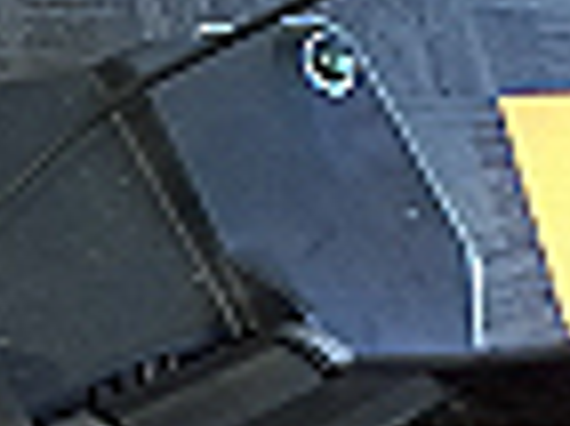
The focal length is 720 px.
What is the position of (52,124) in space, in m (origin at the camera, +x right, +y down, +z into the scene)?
(-0.175, -0.068, 0.527)

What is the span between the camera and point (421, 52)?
1.17 meters

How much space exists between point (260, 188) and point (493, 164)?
73.9 centimetres

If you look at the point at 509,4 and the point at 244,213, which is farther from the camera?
the point at 509,4

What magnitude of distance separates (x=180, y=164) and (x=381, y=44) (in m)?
0.66

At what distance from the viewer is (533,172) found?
1.28 meters

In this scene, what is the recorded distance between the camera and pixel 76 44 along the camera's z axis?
0.81 m

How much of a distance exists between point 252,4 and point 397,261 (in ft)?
1.68

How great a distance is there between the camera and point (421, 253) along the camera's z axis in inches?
24.70

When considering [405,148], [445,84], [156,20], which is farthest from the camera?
[445,84]

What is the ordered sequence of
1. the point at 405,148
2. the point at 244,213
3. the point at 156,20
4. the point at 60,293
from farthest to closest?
the point at 156,20, the point at 405,148, the point at 244,213, the point at 60,293

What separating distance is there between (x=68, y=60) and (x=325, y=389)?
0.56 m

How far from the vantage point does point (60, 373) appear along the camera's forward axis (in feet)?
1.45

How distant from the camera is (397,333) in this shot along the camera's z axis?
0.58 metres

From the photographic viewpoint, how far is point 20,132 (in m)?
0.51

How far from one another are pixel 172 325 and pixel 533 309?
2.728 feet

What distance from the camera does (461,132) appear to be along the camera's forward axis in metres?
1.19

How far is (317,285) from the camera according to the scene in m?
0.55

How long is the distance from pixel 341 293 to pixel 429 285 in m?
0.09

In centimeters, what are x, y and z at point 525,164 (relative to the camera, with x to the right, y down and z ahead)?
(37.6, -7.4, 127.4)

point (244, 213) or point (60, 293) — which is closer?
point (60, 293)

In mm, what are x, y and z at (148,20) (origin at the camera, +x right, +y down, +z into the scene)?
(-167, -236, 882)

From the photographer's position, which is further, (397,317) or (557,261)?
(557,261)
